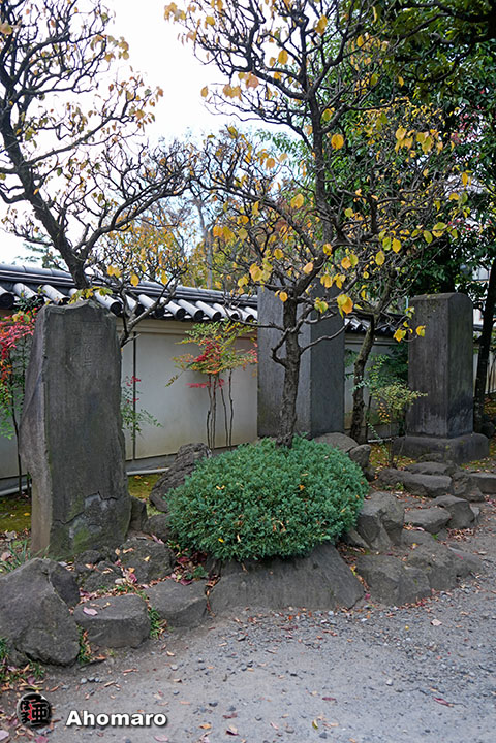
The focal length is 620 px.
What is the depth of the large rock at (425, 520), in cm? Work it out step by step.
Opposite edges: (405, 511), (448, 525)
Physical span ≈ 37.8 cm
Span in pixels = √((448 − 405)² + (525 − 511)²) = 45 px
Distance = focal length × physical span ÷ span in pixels = 620 × 37.8 ÷ 45 = 520.8 cm
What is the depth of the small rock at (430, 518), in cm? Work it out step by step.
Opposite edges: (405, 511), (448, 525)
Physical span ≈ 38.0 cm
Span in pixels = √((448 − 405)² + (525 − 511)²) = 45 px
Distance = focal length × physical span ÷ span in pixels = 620 × 38.0 ÷ 45 = 523.6 cm
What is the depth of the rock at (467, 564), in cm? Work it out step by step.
Opposite edges: (448, 548), (480, 573)
Physical span ≈ 28.5 cm
Span in pixels = √((480 − 448)² + (573 − 548)²) = 41 px
Distance = focal length × physical span ÷ span in pixels = 620 × 28.5 ÷ 41 = 431.0 cm
